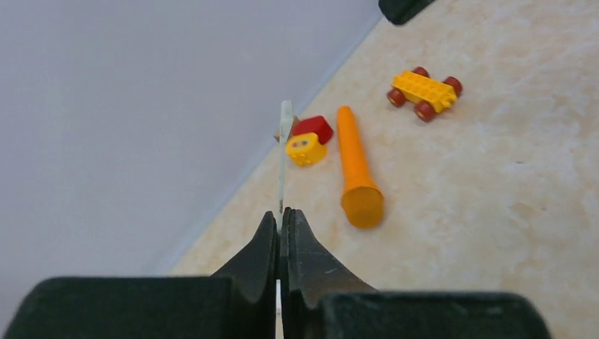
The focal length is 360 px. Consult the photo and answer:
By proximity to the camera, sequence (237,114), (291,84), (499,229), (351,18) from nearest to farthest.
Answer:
(499,229) → (237,114) → (291,84) → (351,18)

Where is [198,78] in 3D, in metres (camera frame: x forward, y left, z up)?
(0.591, 0.168, 0.152)

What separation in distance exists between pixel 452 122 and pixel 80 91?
512mm

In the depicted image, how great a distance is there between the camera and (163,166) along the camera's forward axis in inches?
23.16

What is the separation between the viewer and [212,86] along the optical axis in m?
0.607

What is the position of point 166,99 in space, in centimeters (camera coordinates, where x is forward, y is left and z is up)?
(56.9, 21.4, 11.4)

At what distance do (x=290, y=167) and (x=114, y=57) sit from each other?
31.5cm

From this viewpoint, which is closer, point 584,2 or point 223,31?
point 584,2

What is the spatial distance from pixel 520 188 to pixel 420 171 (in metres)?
0.110

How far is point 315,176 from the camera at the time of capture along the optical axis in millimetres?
544

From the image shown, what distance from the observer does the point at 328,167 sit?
0.540 m

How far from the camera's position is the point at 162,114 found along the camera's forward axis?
0.570 meters

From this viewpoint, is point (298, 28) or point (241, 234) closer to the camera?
point (241, 234)

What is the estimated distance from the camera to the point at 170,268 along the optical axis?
2.006ft

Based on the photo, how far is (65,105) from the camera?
49.4 centimetres

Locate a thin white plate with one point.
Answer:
(286,117)

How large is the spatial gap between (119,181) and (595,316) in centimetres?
58.3

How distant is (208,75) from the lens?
1.966 feet
